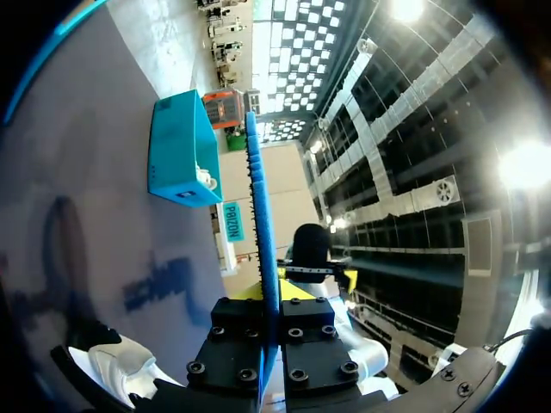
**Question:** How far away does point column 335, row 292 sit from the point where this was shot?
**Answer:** Around 211.7 centimetres.

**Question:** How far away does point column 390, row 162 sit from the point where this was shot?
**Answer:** Around 452.6 centimetres.

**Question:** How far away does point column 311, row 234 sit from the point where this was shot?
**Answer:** Around 32.8 centimetres.

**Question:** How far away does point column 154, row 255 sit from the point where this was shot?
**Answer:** Around 36.3 centimetres.

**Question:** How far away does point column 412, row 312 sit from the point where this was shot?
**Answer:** Around 361.9 centimetres.

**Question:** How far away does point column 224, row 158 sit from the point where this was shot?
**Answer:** Around 272.3 centimetres.

